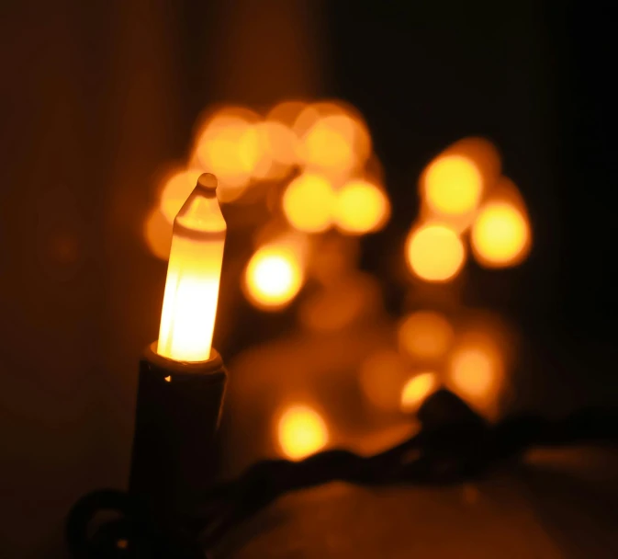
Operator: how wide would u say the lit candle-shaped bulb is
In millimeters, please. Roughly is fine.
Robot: approx. 5 mm
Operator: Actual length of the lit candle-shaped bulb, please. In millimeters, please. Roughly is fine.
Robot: approx. 19 mm
